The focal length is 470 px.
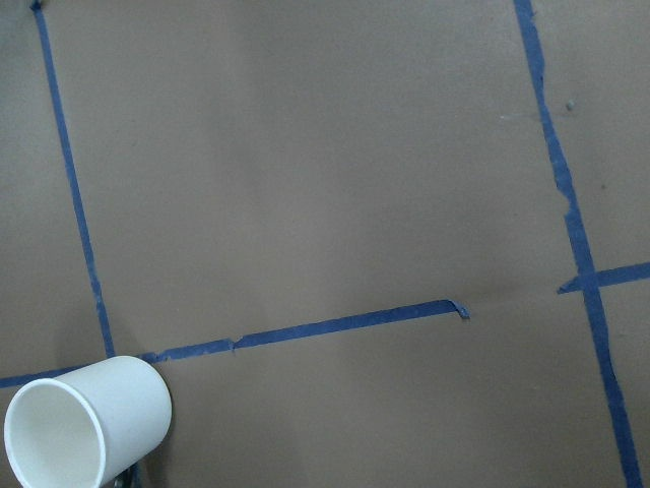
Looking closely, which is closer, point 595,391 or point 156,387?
point 595,391

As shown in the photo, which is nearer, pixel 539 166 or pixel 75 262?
pixel 539 166

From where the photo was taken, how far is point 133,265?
1.357ft

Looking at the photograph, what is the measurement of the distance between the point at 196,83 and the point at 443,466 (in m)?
0.351

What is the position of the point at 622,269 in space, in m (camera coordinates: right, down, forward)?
(0.187, 0.017, 0.296)

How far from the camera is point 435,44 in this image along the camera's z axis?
0.327 metres

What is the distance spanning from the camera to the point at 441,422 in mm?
334

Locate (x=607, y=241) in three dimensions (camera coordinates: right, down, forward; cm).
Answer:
(17.9, -0.1, 29.8)

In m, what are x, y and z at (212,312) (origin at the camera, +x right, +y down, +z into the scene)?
(-0.094, 0.058, 0.390)

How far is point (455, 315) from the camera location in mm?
328

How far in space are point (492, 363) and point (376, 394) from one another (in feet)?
0.283

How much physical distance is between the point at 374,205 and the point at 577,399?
186 mm

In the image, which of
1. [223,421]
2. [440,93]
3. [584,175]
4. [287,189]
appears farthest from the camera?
[223,421]

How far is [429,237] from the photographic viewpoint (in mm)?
332

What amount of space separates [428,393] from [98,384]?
0.244 metres

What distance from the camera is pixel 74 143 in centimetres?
43.0

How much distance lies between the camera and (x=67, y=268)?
17.21 inches

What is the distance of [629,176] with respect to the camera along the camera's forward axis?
29.3 cm

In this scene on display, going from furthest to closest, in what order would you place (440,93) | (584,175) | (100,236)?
(100,236) > (440,93) > (584,175)

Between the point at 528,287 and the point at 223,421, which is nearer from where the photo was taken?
the point at 528,287

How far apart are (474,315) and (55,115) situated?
408 millimetres

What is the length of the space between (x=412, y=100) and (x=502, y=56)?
0.210 ft

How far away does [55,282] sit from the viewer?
44.3 cm
